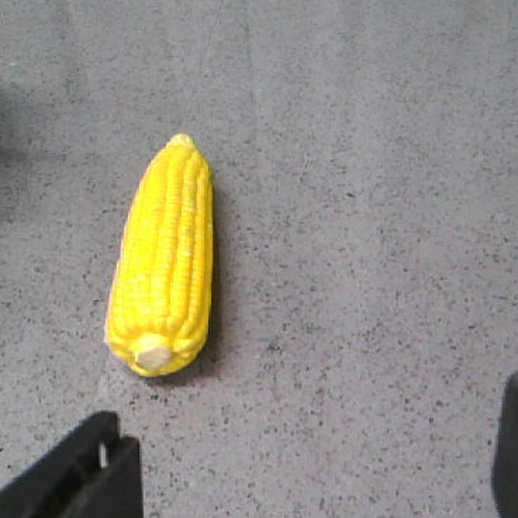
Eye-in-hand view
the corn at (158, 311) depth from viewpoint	0.313 metres
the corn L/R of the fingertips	left
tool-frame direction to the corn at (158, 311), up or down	down
